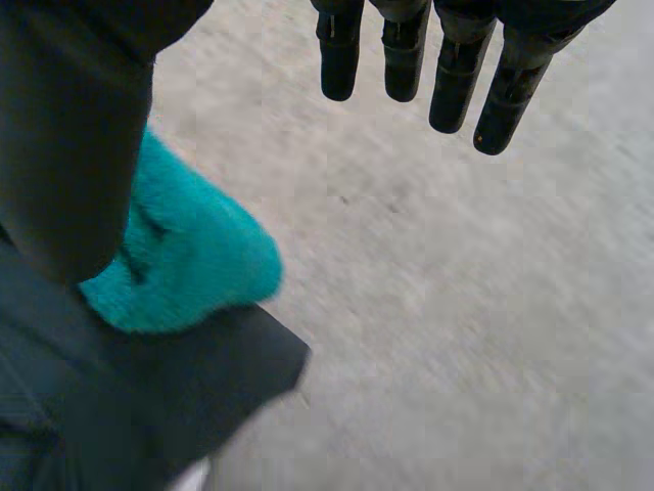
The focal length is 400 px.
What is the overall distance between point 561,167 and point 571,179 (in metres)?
0.03

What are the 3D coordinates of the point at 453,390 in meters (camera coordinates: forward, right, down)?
(0.655, 0.212, 0.242)

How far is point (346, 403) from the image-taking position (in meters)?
0.66

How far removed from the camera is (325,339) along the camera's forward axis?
2.108ft

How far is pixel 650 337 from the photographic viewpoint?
64.3 cm

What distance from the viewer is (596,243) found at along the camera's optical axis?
24.45 inches

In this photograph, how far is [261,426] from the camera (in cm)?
66.4

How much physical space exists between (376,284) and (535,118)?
344 millimetres

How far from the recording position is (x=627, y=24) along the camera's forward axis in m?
0.57

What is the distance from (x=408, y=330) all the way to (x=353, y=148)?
297 mm

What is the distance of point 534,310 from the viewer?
636mm

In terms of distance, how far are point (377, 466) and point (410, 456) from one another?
0.06 m

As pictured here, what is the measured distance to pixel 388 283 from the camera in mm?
630

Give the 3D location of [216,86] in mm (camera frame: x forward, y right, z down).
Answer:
(585, -157, -227)

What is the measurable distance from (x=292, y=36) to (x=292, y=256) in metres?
0.32

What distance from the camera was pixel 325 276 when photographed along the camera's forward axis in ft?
2.06

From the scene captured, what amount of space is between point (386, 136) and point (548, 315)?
0.38 meters

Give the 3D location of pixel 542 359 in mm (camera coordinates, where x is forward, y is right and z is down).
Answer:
(648, 355, 190)
